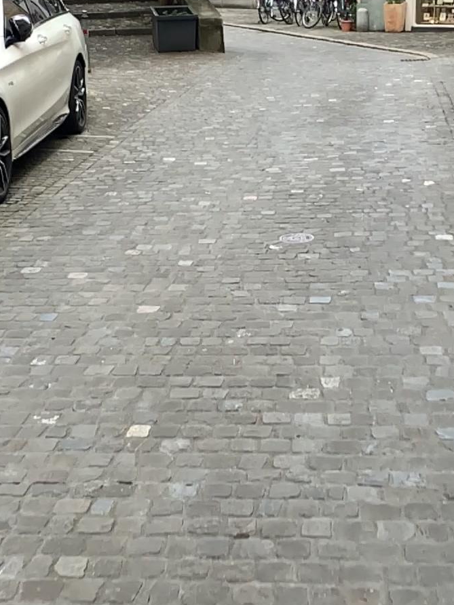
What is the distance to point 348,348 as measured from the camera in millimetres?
4077

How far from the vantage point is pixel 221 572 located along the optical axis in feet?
8.86

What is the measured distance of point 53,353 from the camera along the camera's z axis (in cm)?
417

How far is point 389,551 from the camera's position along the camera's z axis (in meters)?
2.76

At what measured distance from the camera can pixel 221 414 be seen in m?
3.59

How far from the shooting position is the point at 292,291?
469 centimetres

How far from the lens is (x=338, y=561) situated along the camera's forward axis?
273 cm
